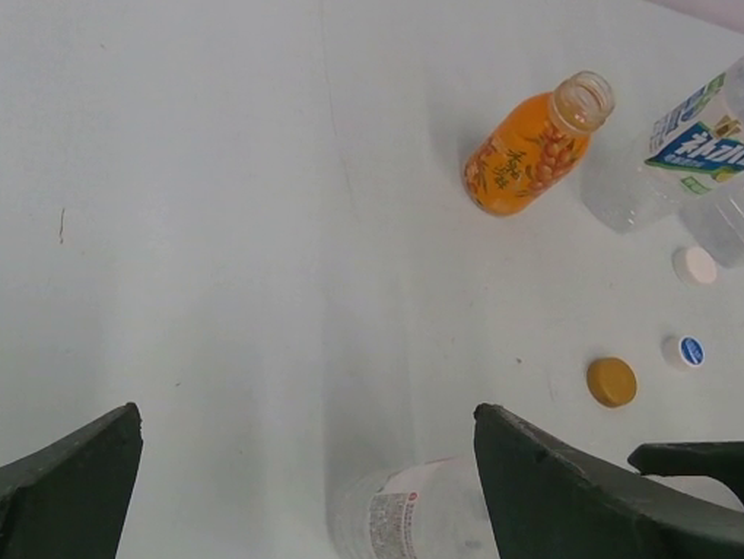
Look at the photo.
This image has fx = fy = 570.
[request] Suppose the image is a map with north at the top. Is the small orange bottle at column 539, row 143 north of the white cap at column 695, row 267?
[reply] yes
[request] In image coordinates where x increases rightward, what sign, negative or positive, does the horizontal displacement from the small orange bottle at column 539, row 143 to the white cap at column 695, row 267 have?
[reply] positive
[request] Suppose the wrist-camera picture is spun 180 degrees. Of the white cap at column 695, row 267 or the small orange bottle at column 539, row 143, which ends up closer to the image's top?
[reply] the white cap
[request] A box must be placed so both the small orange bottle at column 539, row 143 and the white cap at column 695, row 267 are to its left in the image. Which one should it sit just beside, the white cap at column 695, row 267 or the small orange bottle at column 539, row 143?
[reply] the white cap
